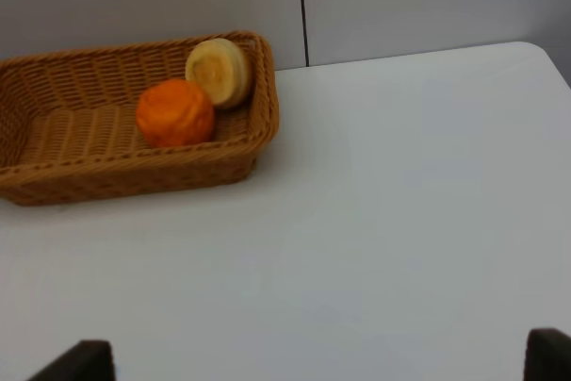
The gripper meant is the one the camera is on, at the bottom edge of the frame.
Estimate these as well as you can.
For the orange at <174, 111>, what's the left/right correction for the gripper? Use centimetres.
I'd say 11.9 cm left.

Given the gripper's current pointing direction, how far ahead of the fingertips is the orange at <174, 111>? Use centimetres.
The orange at <174, 111> is 42.7 cm ahead.

